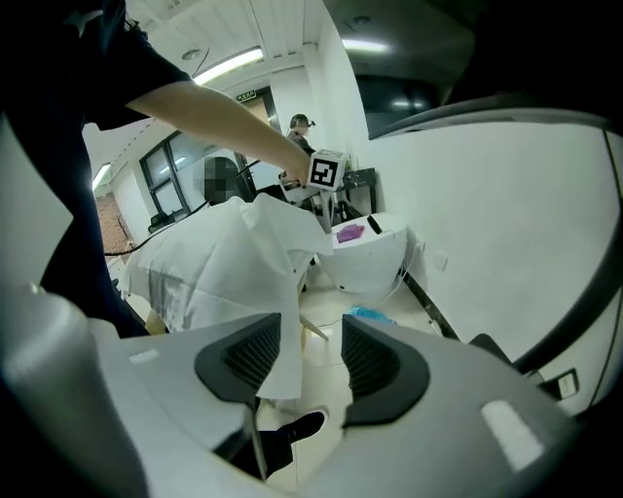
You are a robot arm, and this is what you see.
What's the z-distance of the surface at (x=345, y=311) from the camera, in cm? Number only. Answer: 100.5
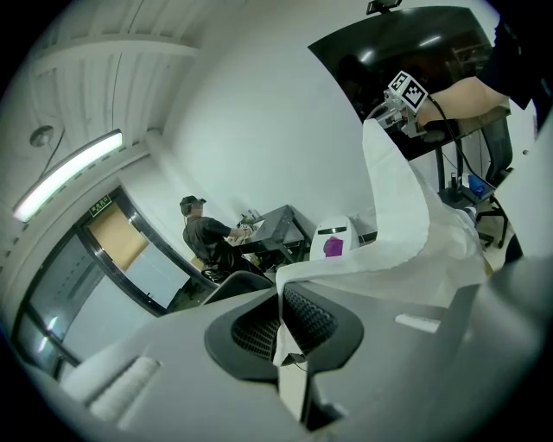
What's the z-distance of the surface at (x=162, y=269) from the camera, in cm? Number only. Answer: 151.3
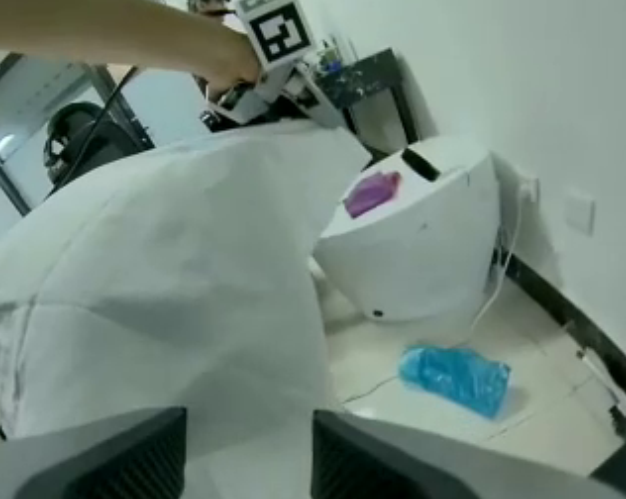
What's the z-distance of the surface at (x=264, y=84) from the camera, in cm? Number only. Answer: 32.2
